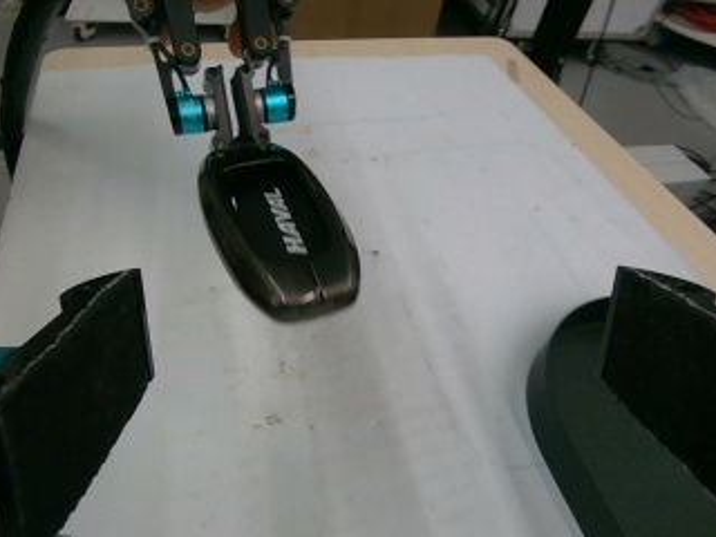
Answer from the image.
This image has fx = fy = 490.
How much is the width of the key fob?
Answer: Approx. 40 mm.
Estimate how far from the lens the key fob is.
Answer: Approx. 150 mm.
